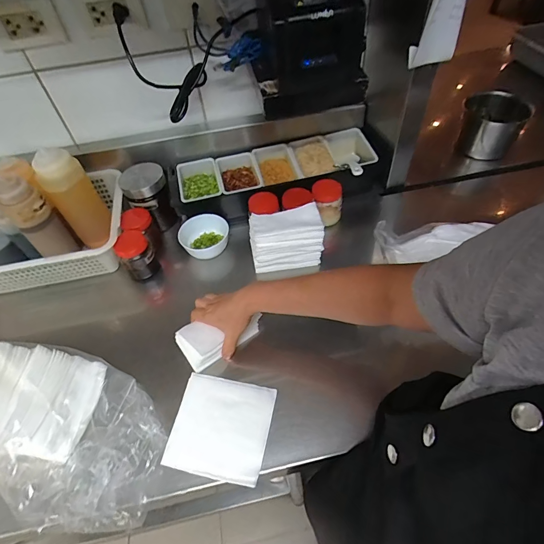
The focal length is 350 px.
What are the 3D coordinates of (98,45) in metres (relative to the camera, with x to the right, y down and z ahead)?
(-0.317, -0.414, 0.640)

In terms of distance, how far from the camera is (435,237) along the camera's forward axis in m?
0.626

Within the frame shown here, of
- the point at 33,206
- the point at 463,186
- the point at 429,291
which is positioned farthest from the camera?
the point at 463,186

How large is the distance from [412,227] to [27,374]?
86.2cm

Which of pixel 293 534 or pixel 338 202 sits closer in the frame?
pixel 338 202

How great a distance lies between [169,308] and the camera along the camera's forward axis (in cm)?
82.7

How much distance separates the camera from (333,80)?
607 millimetres

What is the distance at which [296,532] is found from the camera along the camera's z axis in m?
1.110

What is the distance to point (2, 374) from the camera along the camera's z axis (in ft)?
1.679

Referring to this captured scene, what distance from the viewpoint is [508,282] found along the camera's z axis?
0.207 m

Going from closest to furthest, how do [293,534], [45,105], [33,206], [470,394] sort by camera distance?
[470,394]
[33,206]
[45,105]
[293,534]

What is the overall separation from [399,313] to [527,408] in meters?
0.247

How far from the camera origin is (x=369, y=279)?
447 millimetres

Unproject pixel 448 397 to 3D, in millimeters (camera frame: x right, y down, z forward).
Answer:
(128, 91, 253)

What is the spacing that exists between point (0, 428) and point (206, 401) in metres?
0.271

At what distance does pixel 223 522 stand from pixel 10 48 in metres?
1.354

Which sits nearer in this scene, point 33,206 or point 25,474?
point 25,474

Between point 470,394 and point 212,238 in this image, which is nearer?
point 470,394

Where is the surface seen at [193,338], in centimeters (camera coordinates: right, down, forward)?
(-13.1, 11.1, 58.3)

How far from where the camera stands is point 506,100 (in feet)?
3.010

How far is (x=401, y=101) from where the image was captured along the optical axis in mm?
927

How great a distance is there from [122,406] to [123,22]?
0.648 meters

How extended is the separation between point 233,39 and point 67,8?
11.25 inches
